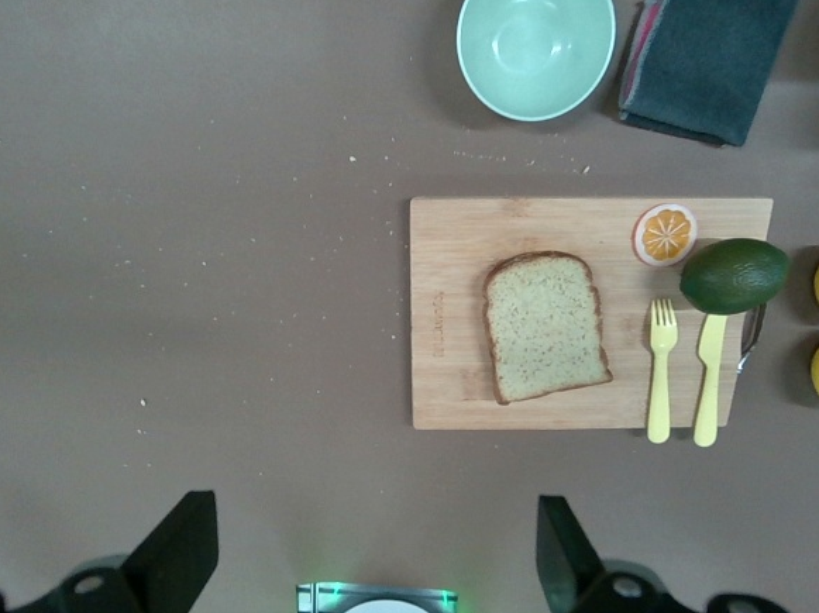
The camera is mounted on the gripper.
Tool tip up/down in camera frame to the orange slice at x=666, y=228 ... up
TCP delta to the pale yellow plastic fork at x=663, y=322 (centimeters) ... 24.8 to the right / 0.7 up / 35.5 forward
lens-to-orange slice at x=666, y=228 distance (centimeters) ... 49.2
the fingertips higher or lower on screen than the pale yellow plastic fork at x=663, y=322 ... lower
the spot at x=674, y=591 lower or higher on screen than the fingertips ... lower
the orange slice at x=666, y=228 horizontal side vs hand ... right
